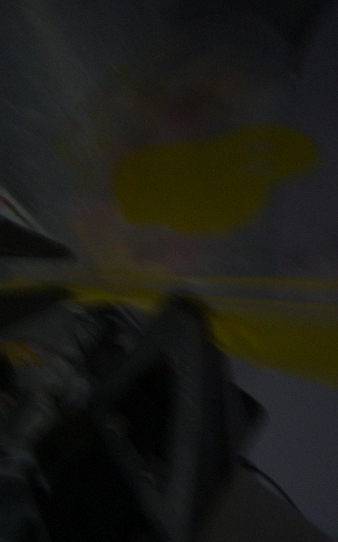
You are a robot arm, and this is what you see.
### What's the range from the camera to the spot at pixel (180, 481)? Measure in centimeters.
6.0 centimetres.

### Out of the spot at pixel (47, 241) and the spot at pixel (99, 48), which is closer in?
The spot at pixel (47, 241).

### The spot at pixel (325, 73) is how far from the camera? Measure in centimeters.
14.2 centimetres.

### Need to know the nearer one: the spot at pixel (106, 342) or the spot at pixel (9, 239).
The spot at pixel (9, 239).

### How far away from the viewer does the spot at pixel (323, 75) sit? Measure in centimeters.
14.3 centimetres.

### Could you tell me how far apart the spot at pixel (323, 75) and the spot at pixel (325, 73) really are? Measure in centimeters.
0.1 centimetres.

